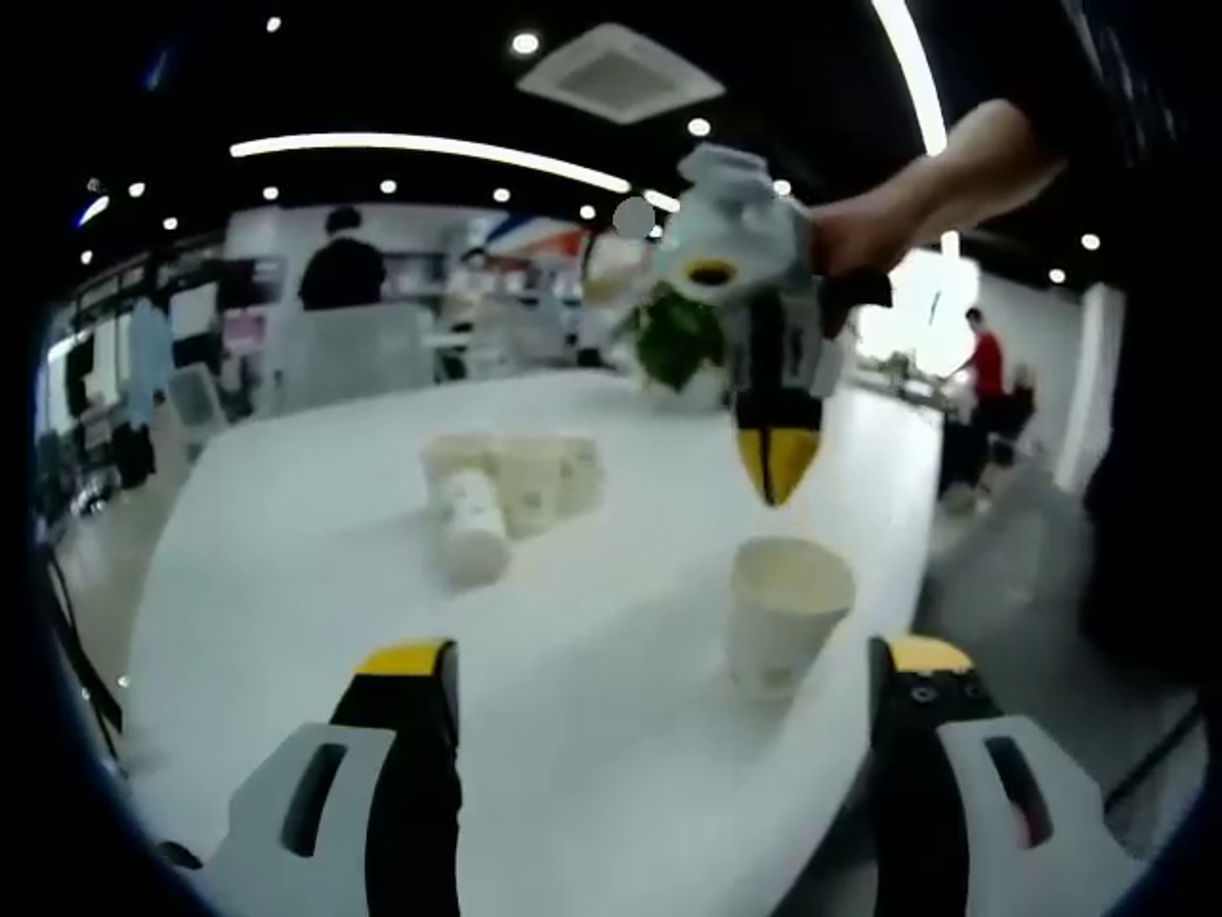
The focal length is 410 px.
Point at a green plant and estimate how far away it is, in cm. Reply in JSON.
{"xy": [676, 329], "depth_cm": 80.8}
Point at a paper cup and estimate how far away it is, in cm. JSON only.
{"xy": [791, 587], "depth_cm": 20.4}
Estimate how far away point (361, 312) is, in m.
0.846
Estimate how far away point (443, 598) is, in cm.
27.6
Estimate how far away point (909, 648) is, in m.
0.090
